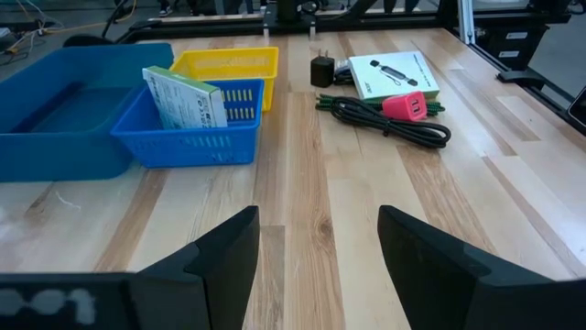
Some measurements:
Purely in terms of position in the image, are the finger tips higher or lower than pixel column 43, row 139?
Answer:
lower
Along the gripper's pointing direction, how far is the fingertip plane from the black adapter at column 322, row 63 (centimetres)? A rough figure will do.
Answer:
39
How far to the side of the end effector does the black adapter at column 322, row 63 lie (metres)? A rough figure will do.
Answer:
right 0.03
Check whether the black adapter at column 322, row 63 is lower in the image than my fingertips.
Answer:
no
